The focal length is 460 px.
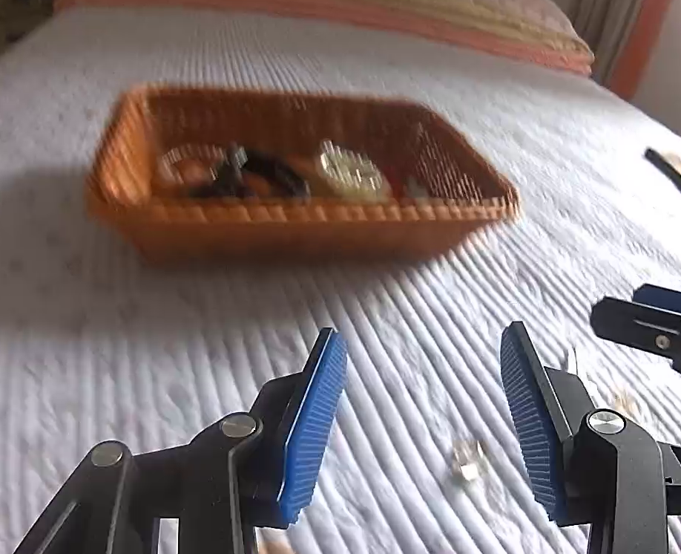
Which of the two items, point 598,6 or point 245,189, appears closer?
point 245,189

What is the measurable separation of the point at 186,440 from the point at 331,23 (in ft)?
3.606

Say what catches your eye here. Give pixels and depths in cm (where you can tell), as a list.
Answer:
- bedspread [56, 402]: 19.2 cm
- wicker basket [306, 219]: 24.6 cm
- small clear trinket [468, 465]
- dark band [270, 171]
- pale beaded bracelet [349, 171]

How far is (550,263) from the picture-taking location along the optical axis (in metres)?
0.364

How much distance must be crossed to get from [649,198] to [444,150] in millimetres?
402

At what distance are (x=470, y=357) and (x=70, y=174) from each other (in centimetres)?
34.1

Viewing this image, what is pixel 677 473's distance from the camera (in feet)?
0.195

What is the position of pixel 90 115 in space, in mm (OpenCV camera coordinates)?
(-275, -158, 414)

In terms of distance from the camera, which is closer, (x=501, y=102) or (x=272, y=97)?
(x=272, y=97)

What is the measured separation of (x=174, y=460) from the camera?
8.0 cm

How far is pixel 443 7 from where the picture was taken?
1123 mm

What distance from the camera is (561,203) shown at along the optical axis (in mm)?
463

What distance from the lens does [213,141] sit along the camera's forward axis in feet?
1.209

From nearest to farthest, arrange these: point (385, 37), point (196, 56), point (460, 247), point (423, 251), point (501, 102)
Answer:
point (423, 251) < point (460, 247) < point (196, 56) < point (501, 102) < point (385, 37)

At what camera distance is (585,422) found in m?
0.072

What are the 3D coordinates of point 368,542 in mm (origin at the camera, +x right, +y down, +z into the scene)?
(7, 116, 175)

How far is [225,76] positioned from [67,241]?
382mm

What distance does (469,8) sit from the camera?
1.143m
